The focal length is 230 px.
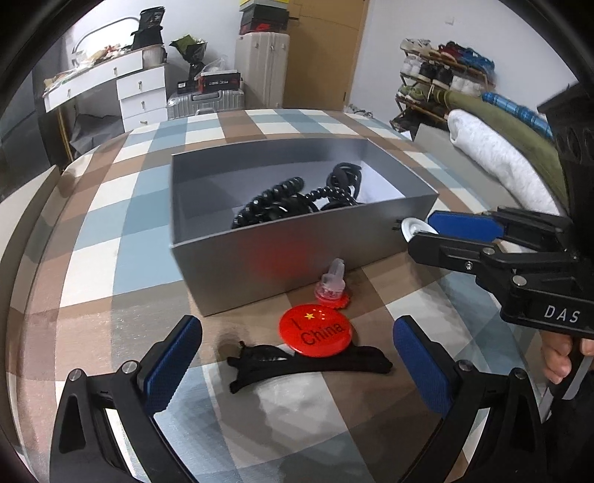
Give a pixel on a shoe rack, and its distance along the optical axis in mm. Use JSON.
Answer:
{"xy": [423, 82], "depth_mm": 1008}

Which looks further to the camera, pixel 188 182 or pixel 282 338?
pixel 188 182

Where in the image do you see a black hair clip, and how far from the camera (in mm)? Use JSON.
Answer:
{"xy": [308, 366], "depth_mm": 112}

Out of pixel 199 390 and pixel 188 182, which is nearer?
pixel 199 390

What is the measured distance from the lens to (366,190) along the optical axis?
0.227 metres

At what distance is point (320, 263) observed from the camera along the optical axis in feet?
0.469

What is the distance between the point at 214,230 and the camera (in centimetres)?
17.8

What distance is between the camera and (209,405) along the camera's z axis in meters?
0.098

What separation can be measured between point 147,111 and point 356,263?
1.687 m

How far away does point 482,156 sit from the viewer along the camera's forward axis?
11.12 inches

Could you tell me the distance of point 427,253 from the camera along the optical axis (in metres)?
0.115

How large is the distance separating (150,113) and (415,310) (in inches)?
68.57

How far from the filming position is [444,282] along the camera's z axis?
0.578 feet

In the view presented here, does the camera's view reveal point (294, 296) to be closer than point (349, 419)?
No

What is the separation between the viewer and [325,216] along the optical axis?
112 mm

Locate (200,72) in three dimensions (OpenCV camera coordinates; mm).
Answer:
(-649, -1221, 1071)

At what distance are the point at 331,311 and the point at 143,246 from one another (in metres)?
0.158

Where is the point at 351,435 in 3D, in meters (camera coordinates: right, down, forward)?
(0.030, 0.101, 0.095)

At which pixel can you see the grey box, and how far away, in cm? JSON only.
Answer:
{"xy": [297, 252], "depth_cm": 12.4}

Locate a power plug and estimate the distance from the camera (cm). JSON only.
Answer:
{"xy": [410, 227], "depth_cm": 13.9}
